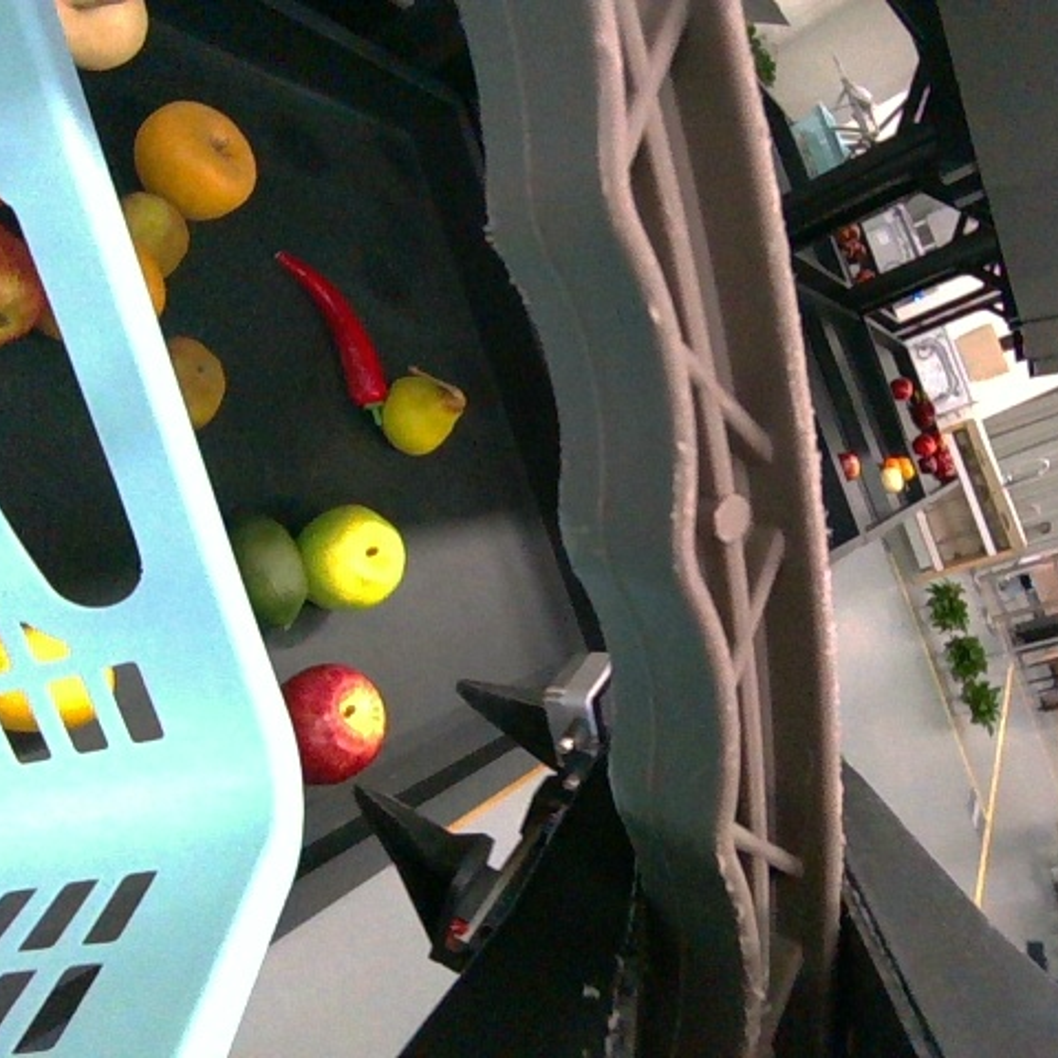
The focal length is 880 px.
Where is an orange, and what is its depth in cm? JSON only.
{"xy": [195, 159], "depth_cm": 62.1}
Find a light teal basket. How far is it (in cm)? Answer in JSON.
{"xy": [122, 869], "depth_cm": 22.0}
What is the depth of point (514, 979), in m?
0.059
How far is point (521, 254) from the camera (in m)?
0.065
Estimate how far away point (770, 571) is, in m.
0.068
